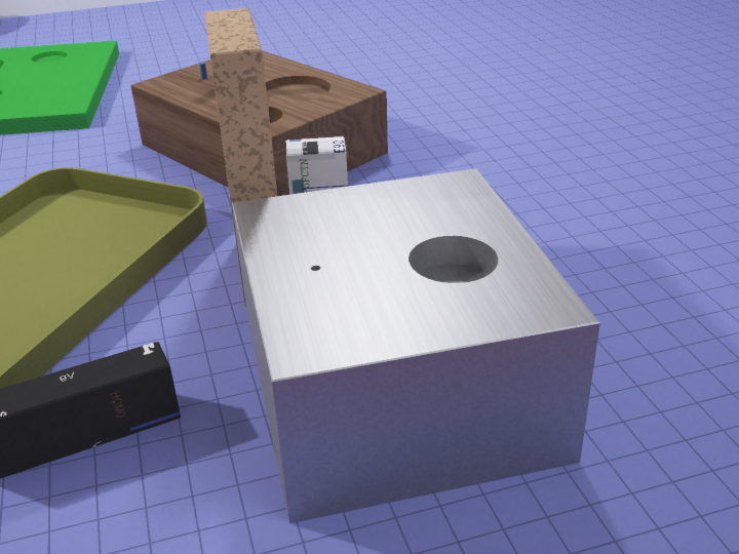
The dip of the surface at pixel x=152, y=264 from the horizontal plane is 90 deg.
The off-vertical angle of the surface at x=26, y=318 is 90 deg.
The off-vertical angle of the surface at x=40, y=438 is 0 deg.
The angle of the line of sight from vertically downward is 57 deg.
